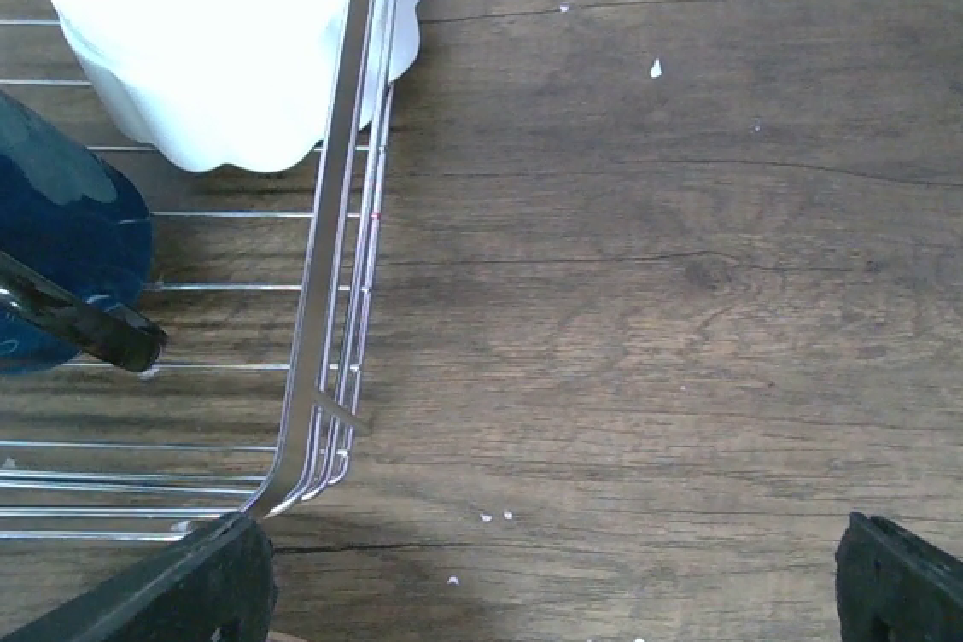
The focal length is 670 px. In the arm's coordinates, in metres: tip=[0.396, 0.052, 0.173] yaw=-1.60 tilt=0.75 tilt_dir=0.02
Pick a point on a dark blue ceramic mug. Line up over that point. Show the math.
Dark blue ceramic mug: pixel (74, 217)
Where the gripper would land: (572, 540)
Offset right in the image ≈ -0.161 m
Offset up in the image ≈ 0.100 m
Image right, in the arm's axes = (cos(yaw), sin(yaw)) = (cos(-1.60), sin(-1.60)) = (-0.029, -1.000)
Image up, in the arm's axes = (-sin(yaw), cos(yaw)) = (1.000, -0.029)
Move = offset right × image right + offset up × image up = -0.161 × (-0.029, -1.000) + 0.100 × (1.000, -0.029) = (0.105, 0.158) m
New position = tip + move = (0.396, 0.052) + (0.105, 0.158) = (0.501, 0.210) m
Length of the move = √(0.105² + 0.158²) = 0.190 m
Lined up before the move (within 0.02 m)? 0.190 ≥ 0.02, so no
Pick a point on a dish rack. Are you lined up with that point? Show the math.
Dish rack: pixel (120, 456)
Where the gripper would land: (572, 540)
Offset right in the image ≈ -0.179 m
Offset up in the image ≈ 0.031 m
Image right, in the arm's axes = (cos(yaw), sin(yaw)) = (cos(-1.60), sin(-1.60)) = (-0.029, -1.000)
Image up, in the arm's axes = (-sin(yaw), cos(yaw)) = (1.000, -0.029)
Move = offset right × image right + offset up × image up = -0.179 × (-0.029, -1.000) + 0.031 × (1.000, -0.029) = (0.036, 0.178) m
New position = tip + move = (0.396, 0.052) + (0.036, 0.178) = (0.432, 0.230) m
Length of the move = √(0.036² + 0.178²) = 0.182 m
Lined up (within 0.02 m)? 0.182 ≥ 0.02, so no
